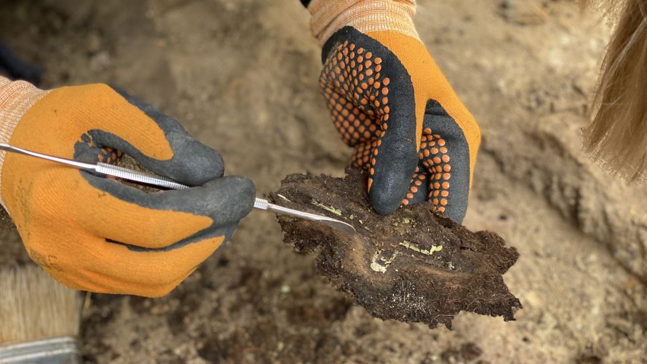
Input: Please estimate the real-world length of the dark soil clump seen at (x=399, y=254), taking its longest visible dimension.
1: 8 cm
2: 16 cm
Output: 2
